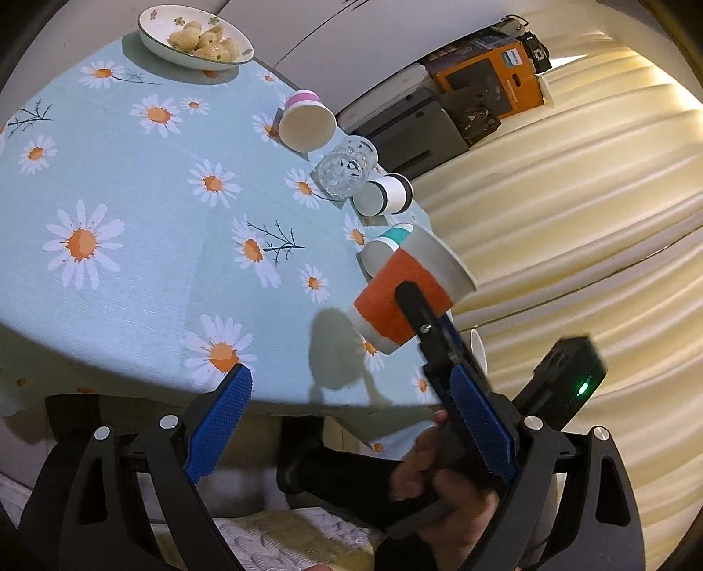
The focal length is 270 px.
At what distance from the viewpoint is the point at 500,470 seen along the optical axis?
0.063 meters

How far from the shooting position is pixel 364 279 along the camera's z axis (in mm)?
360

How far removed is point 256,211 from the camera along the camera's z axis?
0.246 m

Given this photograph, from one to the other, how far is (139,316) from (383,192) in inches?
13.61

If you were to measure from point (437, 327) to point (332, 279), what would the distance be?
0.168 metres

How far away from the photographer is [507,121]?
3.529ft

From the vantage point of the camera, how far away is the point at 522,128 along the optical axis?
96.4 cm

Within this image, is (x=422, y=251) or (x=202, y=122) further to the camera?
(x=202, y=122)

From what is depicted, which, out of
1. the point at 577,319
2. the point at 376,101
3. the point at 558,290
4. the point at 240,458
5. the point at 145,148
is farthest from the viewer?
the point at 376,101

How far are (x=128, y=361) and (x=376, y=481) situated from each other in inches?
16.76

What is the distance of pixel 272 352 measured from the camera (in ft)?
0.693

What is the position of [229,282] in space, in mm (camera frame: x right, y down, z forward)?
(-98, -9, 200)

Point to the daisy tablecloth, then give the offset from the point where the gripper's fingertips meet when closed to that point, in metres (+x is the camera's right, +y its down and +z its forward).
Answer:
(145,211), offset (-0.155, -0.097, 0.022)

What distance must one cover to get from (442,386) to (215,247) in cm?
19.2

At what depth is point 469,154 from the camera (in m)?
1.130

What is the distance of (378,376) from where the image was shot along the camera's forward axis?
311mm

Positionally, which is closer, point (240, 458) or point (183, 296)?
point (183, 296)

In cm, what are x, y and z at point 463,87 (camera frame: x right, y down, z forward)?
(55.8, -104.3, 98.9)
